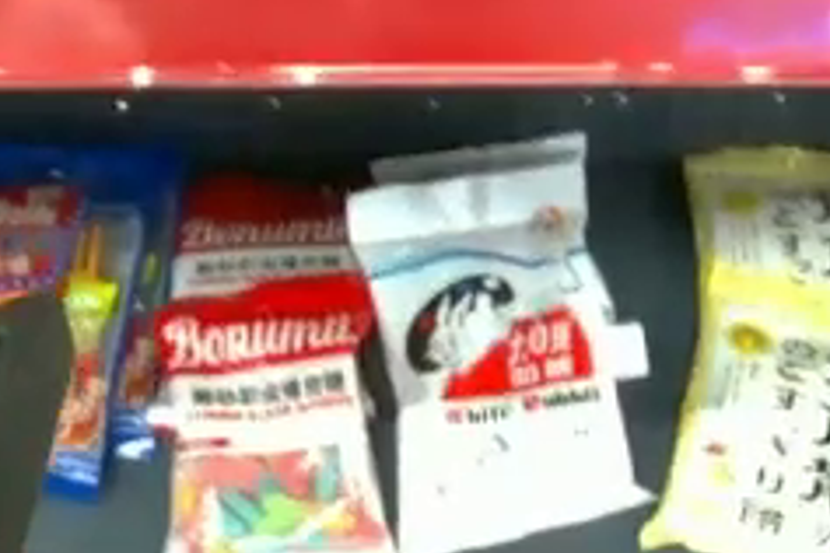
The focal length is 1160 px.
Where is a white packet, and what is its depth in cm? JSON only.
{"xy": [471, 243], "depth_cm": 67.8}
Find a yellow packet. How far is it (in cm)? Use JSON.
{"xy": [814, 355], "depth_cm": 67.2}
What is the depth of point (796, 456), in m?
0.64
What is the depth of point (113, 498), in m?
0.65
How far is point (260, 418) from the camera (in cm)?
64.2
